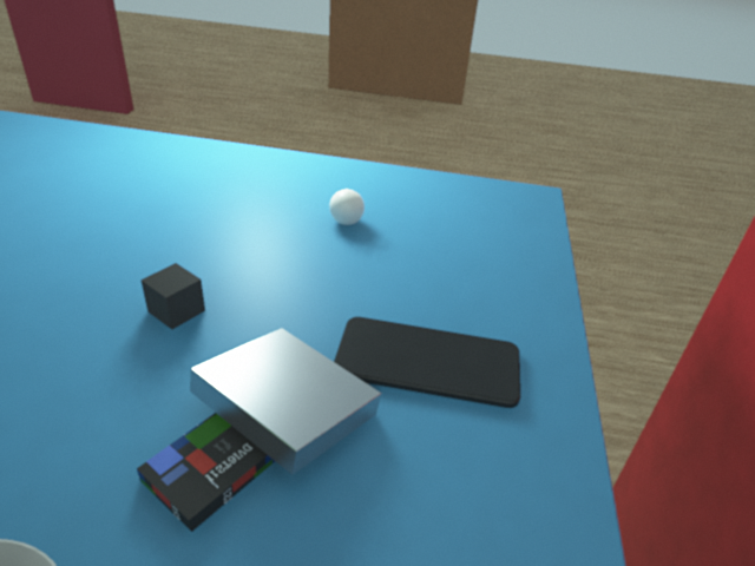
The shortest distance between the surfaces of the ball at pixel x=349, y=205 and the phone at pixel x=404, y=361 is 156 mm.
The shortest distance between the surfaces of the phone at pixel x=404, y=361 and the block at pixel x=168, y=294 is 130 mm.
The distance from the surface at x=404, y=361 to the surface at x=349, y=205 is 223 mm.
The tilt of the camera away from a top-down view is 53 deg.
